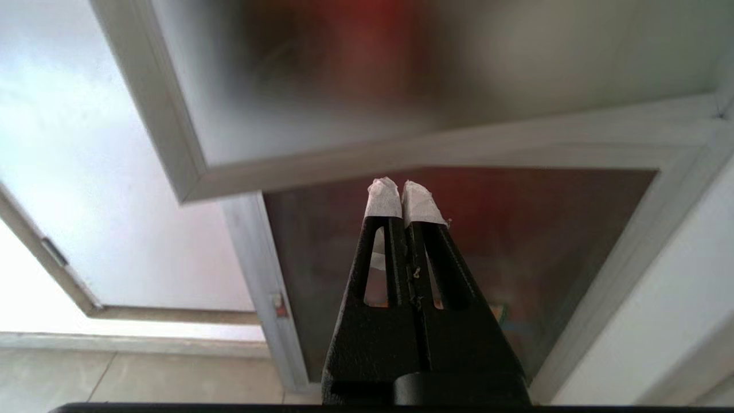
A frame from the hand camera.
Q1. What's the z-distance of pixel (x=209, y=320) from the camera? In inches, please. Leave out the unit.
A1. 43.8

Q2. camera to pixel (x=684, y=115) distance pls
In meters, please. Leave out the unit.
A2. 0.385

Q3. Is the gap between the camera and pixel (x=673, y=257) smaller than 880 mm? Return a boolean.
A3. true

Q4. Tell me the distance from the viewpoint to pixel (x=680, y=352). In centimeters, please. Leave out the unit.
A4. 49.9

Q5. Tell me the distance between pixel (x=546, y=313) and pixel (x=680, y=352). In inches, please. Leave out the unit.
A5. 7.6

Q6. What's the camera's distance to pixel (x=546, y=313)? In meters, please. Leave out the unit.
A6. 0.660

